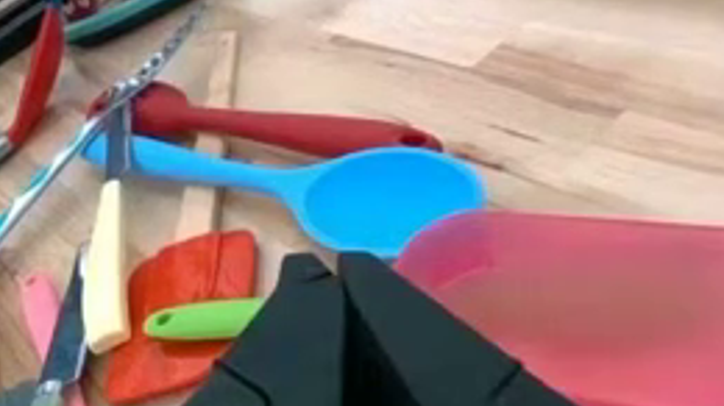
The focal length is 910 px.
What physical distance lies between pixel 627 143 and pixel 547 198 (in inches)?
1.56

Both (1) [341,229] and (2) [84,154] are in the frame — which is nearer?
(1) [341,229]

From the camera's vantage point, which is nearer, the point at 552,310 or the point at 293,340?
the point at 293,340

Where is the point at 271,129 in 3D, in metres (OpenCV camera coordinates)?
(-0.046, -0.037, 0.447)

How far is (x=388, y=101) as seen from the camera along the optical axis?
1.475 feet

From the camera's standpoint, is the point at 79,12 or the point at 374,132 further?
the point at 79,12

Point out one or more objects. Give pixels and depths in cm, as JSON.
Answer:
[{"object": "blue spoon", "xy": [310, 190], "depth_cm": 38.4}]

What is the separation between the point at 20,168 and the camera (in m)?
0.553

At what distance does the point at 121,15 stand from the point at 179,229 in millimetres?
284

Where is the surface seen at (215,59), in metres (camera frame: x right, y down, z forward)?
(-0.093, -0.090, 0.555)

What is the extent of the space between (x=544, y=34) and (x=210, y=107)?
0.620 ft

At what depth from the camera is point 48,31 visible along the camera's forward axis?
2.038 feet

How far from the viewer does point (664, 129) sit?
1.191 feet

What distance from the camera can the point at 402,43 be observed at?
492mm

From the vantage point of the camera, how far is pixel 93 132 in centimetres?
50.7

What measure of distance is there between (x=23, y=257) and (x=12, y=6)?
39.4 centimetres

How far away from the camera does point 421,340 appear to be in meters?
0.082

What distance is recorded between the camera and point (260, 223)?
0.408 metres
